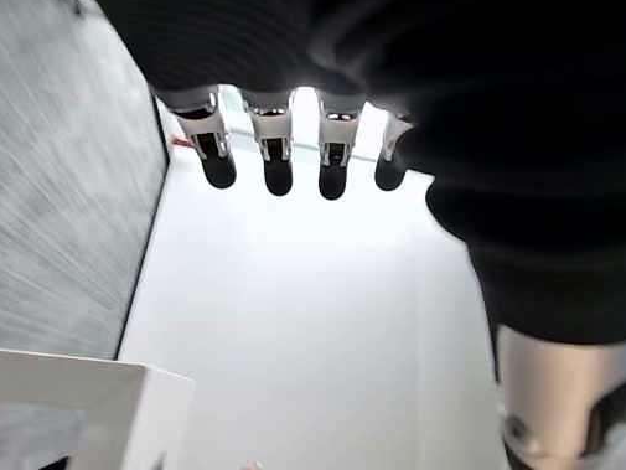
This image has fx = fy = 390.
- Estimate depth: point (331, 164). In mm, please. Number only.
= 178
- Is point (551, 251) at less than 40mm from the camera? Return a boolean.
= false
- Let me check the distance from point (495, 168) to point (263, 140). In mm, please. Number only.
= 113
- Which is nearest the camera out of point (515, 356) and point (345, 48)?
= point (345, 48)
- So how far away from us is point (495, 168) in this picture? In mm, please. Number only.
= 59
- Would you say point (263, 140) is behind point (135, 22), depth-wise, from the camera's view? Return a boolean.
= true
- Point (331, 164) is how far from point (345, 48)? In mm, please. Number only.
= 112
